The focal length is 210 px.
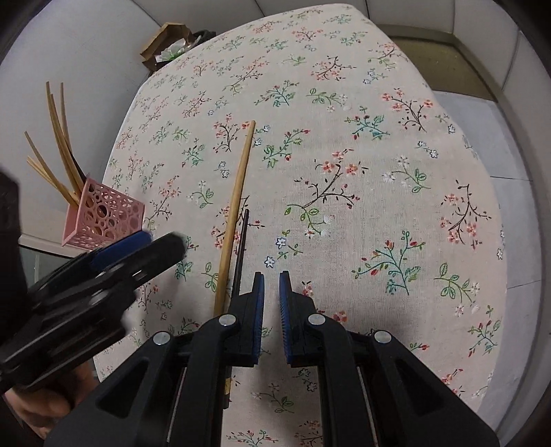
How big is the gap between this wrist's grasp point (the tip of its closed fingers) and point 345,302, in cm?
5.7

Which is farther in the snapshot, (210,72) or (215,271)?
(210,72)

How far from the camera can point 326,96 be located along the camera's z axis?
19.0 centimetres

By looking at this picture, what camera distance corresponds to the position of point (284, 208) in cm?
17.9

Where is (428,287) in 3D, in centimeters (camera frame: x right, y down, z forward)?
(11.3, 4.3, 11.8)

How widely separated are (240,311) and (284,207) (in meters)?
0.11

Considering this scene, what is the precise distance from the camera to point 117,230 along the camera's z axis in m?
0.21

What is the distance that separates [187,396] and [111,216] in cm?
24.9

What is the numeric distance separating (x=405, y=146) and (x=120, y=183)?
0.42 metres

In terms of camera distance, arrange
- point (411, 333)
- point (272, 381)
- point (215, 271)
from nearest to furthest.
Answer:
1. point (411, 333)
2. point (272, 381)
3. point (215, 271)

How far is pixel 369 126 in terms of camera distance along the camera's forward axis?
16.6 centimetres

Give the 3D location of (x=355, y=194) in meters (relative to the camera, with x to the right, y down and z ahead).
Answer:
(0.067, -0.026, 0.158)

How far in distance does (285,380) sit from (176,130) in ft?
1.11

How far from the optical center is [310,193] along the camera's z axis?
174 millimetres

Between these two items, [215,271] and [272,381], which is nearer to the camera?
[272,381]

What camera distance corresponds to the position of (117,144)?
1.124 feet

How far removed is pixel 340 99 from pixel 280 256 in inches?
6.64

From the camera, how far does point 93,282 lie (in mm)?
71

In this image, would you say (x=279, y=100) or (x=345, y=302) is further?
(x=279, y=100)

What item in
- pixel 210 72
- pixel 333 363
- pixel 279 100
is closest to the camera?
pixel 333 363

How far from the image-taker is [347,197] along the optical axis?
160mm

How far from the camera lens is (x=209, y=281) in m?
0.19

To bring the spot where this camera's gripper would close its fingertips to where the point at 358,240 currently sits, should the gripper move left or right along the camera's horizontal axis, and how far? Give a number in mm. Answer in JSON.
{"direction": "right", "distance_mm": 63}

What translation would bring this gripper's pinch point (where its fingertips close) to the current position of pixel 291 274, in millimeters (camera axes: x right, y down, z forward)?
(14, 0, 34)

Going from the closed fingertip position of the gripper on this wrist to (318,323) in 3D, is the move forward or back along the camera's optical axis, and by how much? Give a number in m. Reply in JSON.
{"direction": "back", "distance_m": 0.054}

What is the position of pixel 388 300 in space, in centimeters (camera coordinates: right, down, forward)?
(8.4, 5.2, 12.9)

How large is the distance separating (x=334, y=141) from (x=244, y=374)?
0.23m
